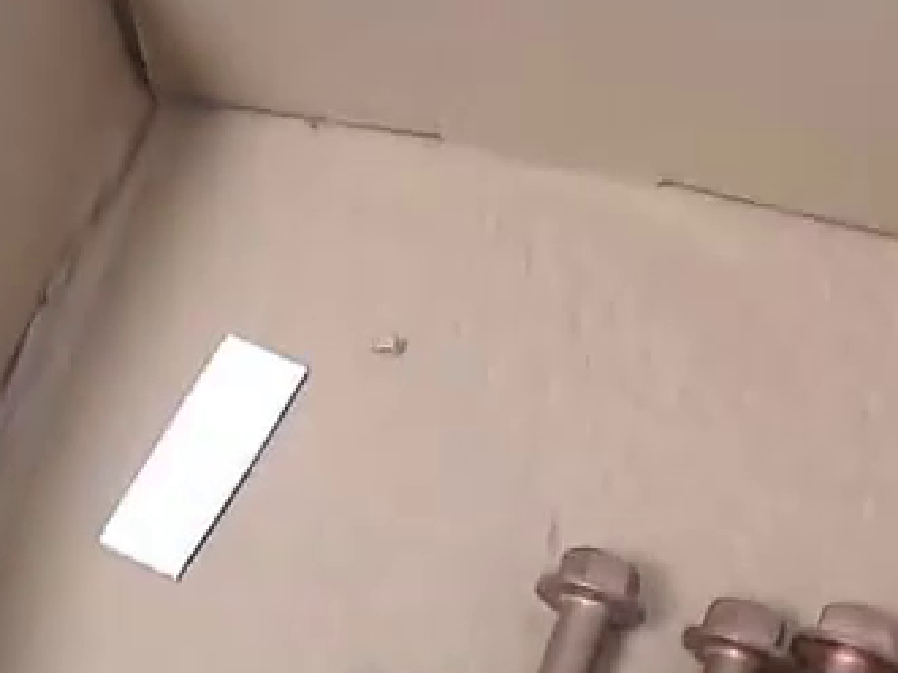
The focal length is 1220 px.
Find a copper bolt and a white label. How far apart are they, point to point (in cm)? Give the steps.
Copper bolt: at (584, 614), depth ≈ 22.4 cm
White label: at (204, 454), depth ≈ 24.0 cm
Gap across the image ≈ 8.0 cm
Depth gap = 24.0 − 22.4 = 1.6 cm
Total distance = √(gap across the image² + depth gap²) = √(8.0² + 1.6²) = 8.2 cm
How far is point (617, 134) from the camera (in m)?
0.265
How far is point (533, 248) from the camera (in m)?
0.268
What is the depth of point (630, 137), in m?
0.265
